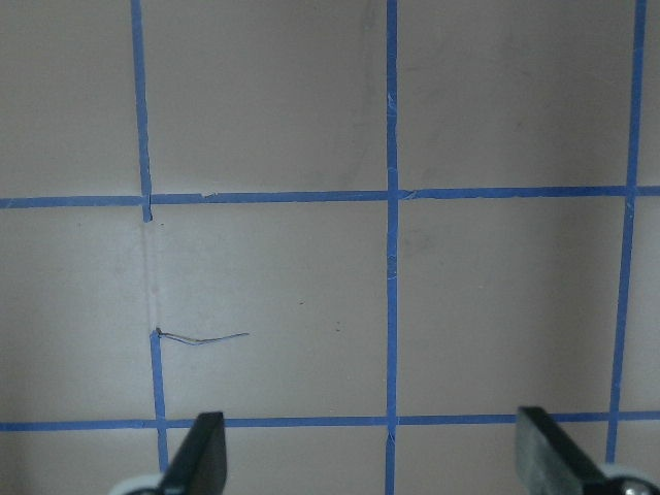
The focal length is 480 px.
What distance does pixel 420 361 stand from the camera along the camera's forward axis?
50.5 centimetres

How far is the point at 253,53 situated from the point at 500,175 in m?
0.269

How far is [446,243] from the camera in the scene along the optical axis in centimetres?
48.7

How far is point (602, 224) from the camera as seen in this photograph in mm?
484

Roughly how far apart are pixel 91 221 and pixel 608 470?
0.611 meters

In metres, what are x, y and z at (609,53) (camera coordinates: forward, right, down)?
(0.459, 0.267, -0.187)

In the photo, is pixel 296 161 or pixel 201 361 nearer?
pixel 296 161

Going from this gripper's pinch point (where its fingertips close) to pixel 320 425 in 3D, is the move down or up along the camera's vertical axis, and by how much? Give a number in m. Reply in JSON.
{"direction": "down", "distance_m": 0.133}

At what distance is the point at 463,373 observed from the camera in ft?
1.665

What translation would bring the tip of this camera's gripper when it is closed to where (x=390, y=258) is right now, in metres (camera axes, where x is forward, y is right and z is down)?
(0.329, 0.048, -0.047)

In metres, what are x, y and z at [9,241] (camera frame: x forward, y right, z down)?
(0.486, -0.328, -0.006)

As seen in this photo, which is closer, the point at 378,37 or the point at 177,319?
the point at 378,37

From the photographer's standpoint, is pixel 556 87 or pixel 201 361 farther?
pixel 201 361

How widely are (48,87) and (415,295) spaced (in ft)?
1.365

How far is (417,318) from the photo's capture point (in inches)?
19.62

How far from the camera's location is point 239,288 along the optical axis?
494 millimetres

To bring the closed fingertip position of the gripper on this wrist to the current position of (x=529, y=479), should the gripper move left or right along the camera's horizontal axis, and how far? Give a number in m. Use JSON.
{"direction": "right", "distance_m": 0.044}

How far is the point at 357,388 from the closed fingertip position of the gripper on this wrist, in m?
0.362

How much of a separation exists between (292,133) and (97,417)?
0.366 metres

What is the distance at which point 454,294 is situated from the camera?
19.47 inches

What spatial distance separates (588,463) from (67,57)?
0.524 m

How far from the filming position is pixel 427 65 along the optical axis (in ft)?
1.513

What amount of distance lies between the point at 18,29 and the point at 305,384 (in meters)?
0.450

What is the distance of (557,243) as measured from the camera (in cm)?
48.7

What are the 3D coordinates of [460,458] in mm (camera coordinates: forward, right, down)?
(521, 139, 229)
